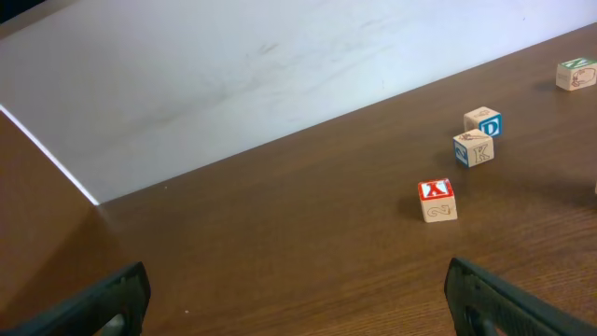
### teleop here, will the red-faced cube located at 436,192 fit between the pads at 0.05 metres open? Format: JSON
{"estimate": true}

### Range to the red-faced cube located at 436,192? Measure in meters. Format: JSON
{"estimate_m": 0.300}

